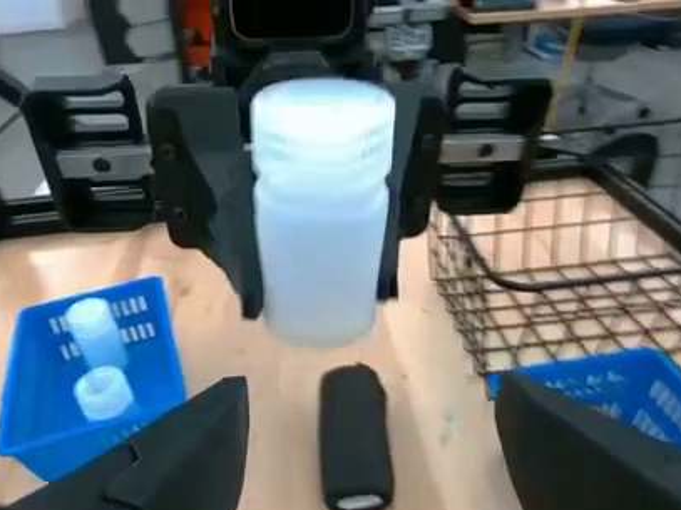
> How far in the gripper's pointing direction does the black block @ (x=352, y=437) lie beyond the fingertips? (in centimeters) Digits only.
18.8
> How far in the gripper's pointing direction does the bottle @ (x=320, y=199) lie beyond the fingertips? (in centimeters) Digits only.
2.0
> From the hand camera, give the black block @ (x=352, y=437)'s vertical offset from the gripper centerline. (in centimeters) Digits only. Use signs: + is down.
+14.0
> Does the bottle @ (x=320, y=199) lie on the left-hand or right-hand side of the gripper?
left
> tell me up or down in the wrist image to point at the bottle @ (x=320, y=199)
up
